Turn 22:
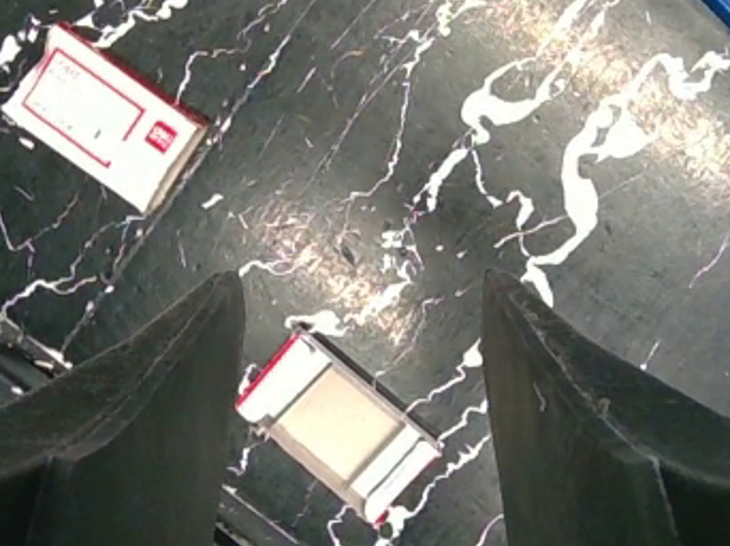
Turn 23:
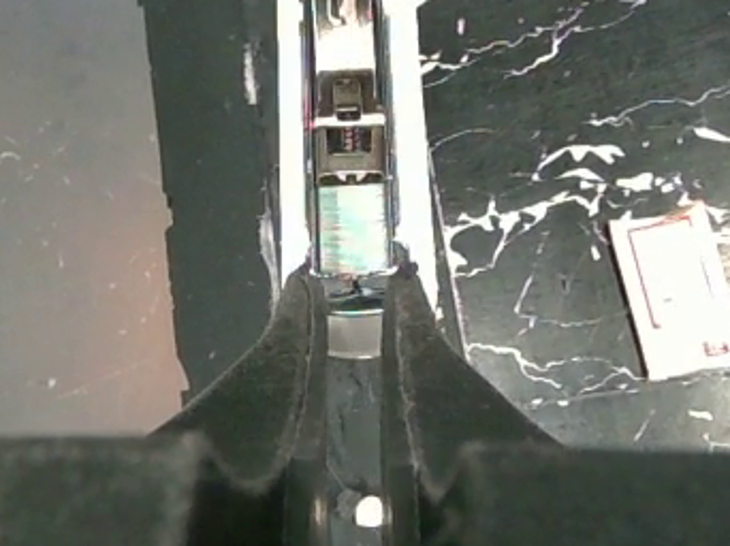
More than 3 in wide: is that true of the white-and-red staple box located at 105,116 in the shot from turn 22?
No
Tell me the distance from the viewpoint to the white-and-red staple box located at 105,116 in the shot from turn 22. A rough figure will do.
Close to 12 in.
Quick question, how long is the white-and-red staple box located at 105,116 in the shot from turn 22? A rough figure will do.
Best guess, 3 in.
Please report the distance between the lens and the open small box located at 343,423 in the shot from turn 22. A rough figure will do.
The open small box located at 343,423 in the shot from turn 22 sits about 12 in away.
